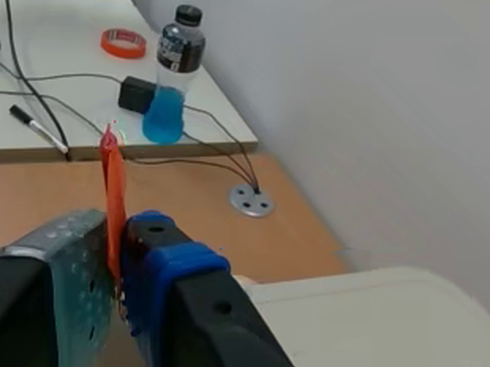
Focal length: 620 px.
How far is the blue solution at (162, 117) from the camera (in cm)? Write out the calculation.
Real size ≈ 9.0 cm
Edge pixels: (162, 143), (164, 86)
Apparent size = √((164 − 162)² + (143 − 86)²) = 57 px
Distance from the camera = focal length × real size / apparent size = 620 × 9.0 / 57 = 97.9 cm
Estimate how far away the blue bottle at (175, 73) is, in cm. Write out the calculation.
Real size ≈ 22.1 cm
Edge pixels: (158, 143), (192, 6)
Apparent size = √((192 − 158)² + (143 − 6)²) = 141 px
Distance from the camera = focal length × real size / apparent size = 620 × 22.1 / 141 = 97.2 cm
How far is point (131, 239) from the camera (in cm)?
11.9
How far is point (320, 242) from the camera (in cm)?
91.3
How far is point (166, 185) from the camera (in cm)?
93.5
